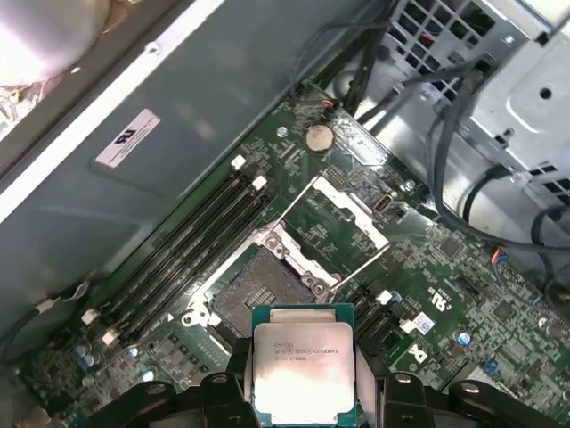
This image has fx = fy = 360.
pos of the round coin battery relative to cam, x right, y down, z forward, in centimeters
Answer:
[2.7, -5.9, 25.6]
